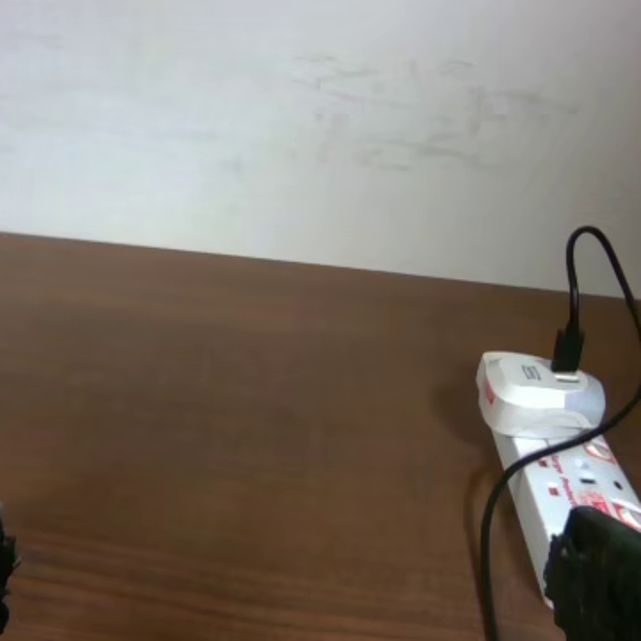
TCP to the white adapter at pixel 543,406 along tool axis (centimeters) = 22.2
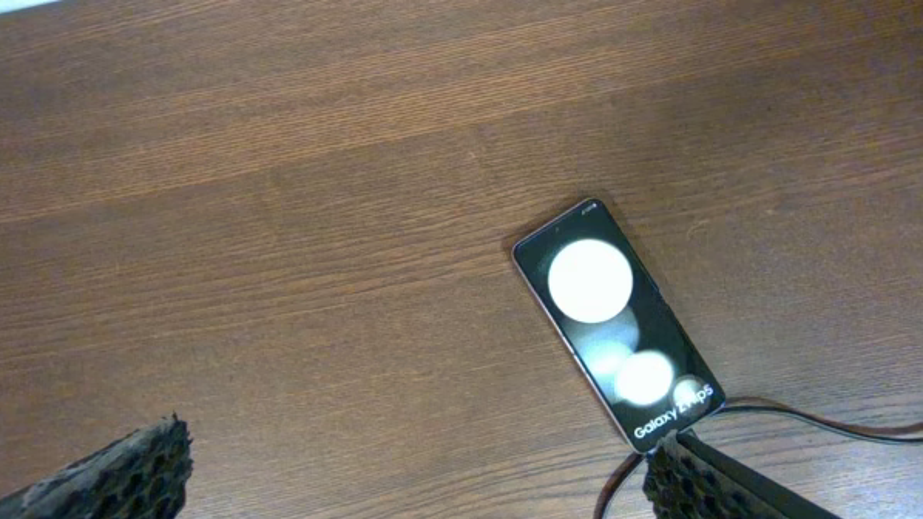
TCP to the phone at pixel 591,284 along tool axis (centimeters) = 22.9
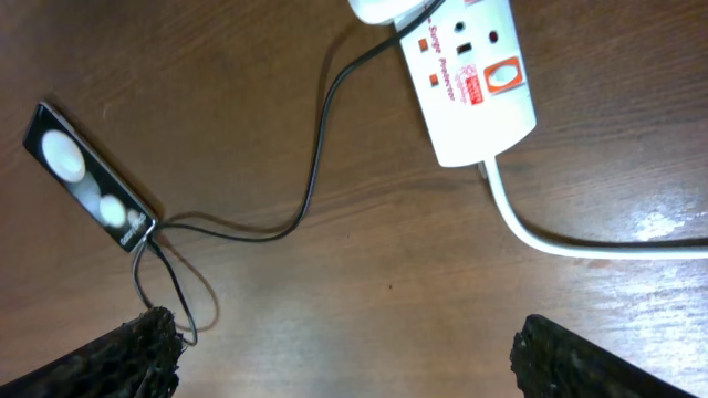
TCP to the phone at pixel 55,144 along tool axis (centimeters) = 28.7
